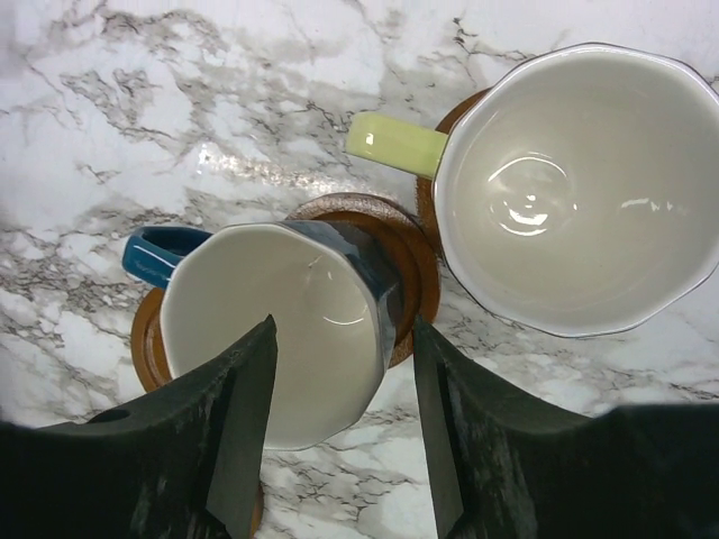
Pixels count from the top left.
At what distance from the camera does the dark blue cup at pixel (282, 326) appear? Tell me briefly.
About 16.1 centimetres from the camera.
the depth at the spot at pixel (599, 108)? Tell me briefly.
About 12.7 centimetres.
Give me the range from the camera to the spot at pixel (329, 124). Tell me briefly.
The depth is 25.9 centimetres.
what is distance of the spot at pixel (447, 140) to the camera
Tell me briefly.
13.2 centimetres from the camera.
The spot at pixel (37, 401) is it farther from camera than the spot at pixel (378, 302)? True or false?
true
